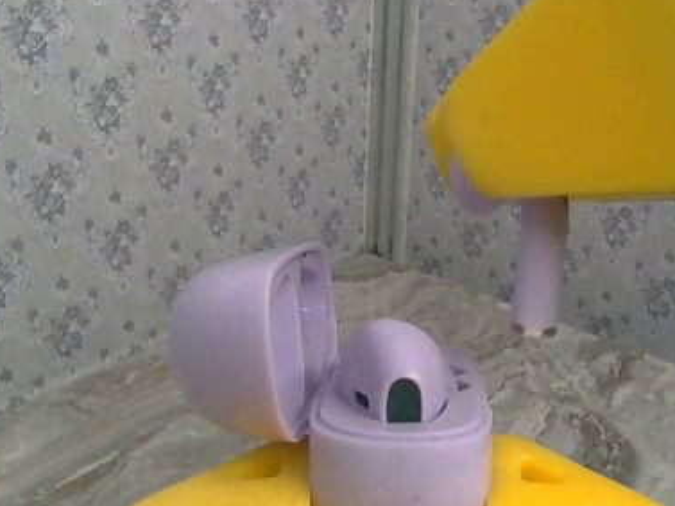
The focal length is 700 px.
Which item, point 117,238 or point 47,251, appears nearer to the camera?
point 47,251

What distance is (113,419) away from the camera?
0.581 meters

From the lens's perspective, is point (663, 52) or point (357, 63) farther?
point (357, 63)

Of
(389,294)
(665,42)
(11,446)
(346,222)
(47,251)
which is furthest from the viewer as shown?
(346,222)

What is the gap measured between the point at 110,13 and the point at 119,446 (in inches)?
13.71

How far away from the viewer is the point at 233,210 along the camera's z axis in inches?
29.75

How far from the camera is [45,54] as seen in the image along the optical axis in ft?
1.813

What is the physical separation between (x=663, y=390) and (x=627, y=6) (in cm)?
64.6

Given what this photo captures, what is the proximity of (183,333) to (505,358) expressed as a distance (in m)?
0.633

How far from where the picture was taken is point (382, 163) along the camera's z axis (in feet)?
2.994

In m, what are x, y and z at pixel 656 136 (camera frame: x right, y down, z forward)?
(0.033, -0.012, 0.069)

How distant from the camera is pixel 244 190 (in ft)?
2.490

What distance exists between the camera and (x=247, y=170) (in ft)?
2.479

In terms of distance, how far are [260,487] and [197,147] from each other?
2.110ft

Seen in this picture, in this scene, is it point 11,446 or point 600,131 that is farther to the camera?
point 11,446

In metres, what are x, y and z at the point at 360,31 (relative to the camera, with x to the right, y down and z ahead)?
(0.028, -0.266, 0.829)

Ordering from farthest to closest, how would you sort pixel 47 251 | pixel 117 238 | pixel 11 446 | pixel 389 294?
pixel 389 294 > pixel 117 238 > pixel 47 251 > pixel 11 446

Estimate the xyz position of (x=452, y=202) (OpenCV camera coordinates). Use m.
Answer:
(0.147, -0.064, 0.892)

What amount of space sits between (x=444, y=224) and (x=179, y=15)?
0.434 metres

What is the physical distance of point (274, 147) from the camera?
777 mm

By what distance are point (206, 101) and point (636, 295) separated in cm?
50.7

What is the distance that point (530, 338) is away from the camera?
28.26 inches

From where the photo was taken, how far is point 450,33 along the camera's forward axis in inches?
32.38
